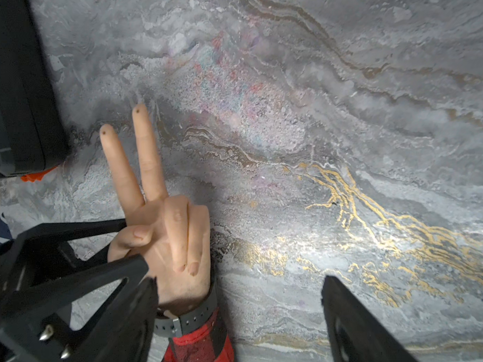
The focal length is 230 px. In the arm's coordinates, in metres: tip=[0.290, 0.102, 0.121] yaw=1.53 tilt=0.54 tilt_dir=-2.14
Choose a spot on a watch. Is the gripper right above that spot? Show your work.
Watch: at (169, 327)
Where the gripper would land: (308, 196)
Gap right in the picture ≈ -0.100 m
Gap up in the picture ≈ -0.110 m
Picture right, in the arm's axes = (cos(yaw), sin(yaw)) = (cos(1.53), sin(1.53)) = (0.041, 0.999)
Picture up, in the arm's axes = (-sin(yaw), cos(yaw)) = (-0.999, 0.041)
Move = gap right × picture right + gap up × picture up = -0.100 × (0.041, 0.999) + (-0.110) × (-0.999, 0.041) = (0.106, -0.104) m
Goal = tip + move = (0.290, 0.102) + (0.106, -0.104) = (0.396, -0.002) m
Length of the move = √(0.106² + (-0.104)²) = 0.148 m
Lined up (within 0.02 m)? 0.148 ≥ 0.02, so no
